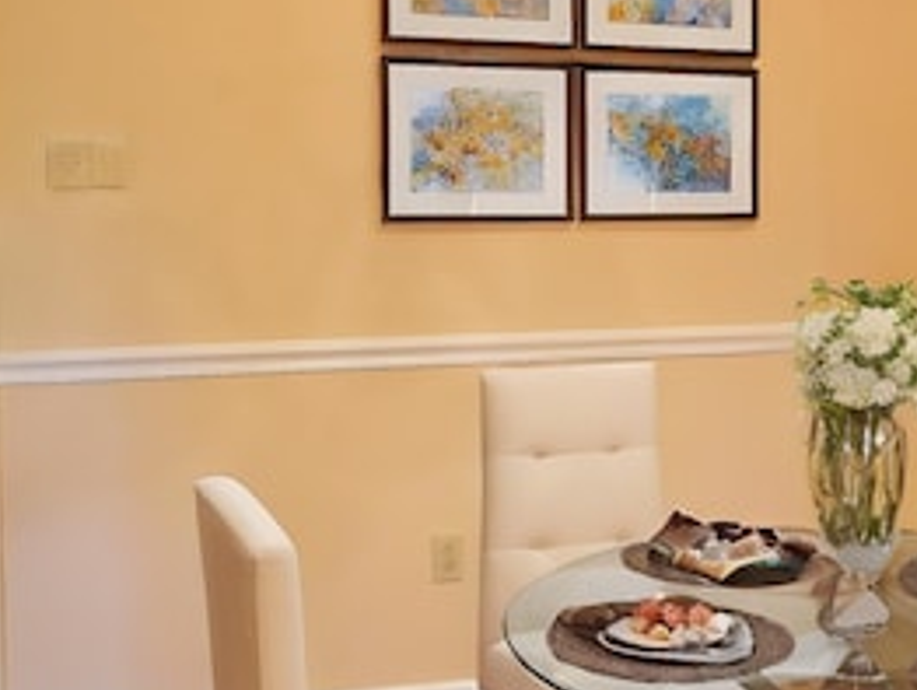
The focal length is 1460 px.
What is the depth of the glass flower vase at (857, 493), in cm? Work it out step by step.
Opposite edges: (856, 410), (856, 582)
Real size ≈ 24.5 cm
Apparent size = 582 − 410 = 172 px
Depth = focal length × real size ÷ apparent size = 1460 × 24.5 ÷ 172 = 208.0 cm
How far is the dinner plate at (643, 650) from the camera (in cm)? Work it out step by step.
Opposite edges: (599, 643), (754, 642)
Real size ≈ 20.3 cm
Apparent size = √((754 − 599)² + (643 − 642)²) = 155 px
Depth = focal length × real size ÷ apparent size = 1460 × 20.3 ÷ 155 = 191.2 cm
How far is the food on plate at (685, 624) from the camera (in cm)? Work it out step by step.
Opposite edges: (626, 617), (732, 627)
Real size ≈ 14.4 cm
Apparent size = √((732 − 626)² + (627 − 617)²) = 106 px
Depth = focal length × real size ÷ apparent size = 1460 × 14.4 ÷ 106 = 198.3 cm
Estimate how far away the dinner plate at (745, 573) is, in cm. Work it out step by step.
Opposite edges: (646, 558), (813, 559)
Real size ≈ 26.1 cm
Apparent size = √((813 − 646)² + (559 − 558)²) = 167 px
Depth = focal length × real size ÷ apparent size = 1460 × 26.1 ÷ 167 = 228.2 cm
